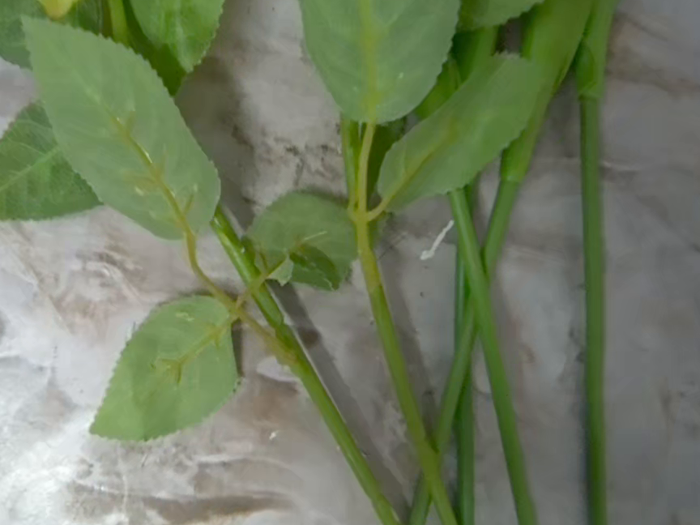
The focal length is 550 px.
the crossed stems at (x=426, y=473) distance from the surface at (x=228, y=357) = 68 millimeters
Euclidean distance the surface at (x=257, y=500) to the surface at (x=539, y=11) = 150 millimeters
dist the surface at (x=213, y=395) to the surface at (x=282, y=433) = 24 millimeters
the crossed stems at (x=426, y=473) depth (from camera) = 167 millimeters
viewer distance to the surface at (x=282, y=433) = 165 millimeters
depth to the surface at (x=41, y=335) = 149 millimeters
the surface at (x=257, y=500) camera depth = 163 millimeters
